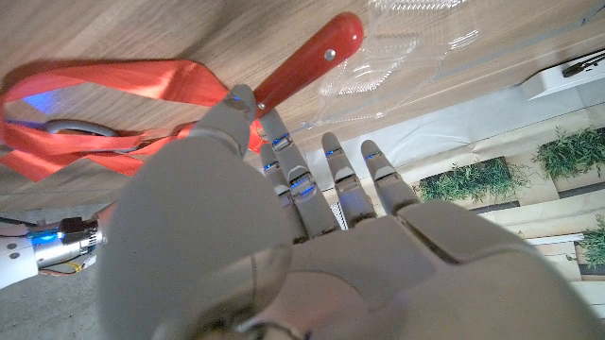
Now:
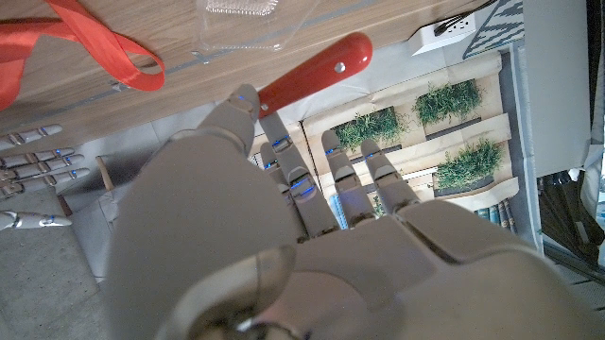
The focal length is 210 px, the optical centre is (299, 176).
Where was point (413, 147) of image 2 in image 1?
[539, 206]
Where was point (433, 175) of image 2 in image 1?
[576, 244]
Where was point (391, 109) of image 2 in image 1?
[502, 159]
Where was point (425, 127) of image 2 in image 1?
[557, 182]
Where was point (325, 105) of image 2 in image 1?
[415, 155]
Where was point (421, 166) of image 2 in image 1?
[554, 231]
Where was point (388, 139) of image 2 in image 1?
[498, 194]
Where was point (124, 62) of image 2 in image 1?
[254, 135]
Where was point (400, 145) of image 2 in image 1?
[517, 202]
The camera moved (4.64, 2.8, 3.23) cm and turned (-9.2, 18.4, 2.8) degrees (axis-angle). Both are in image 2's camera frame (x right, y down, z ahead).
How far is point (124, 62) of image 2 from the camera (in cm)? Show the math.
Match in image 1: (254, 135)
Lens distortion: small, but non-square pixels can throw off triangulation
Estimated depth: about 31.7 cm
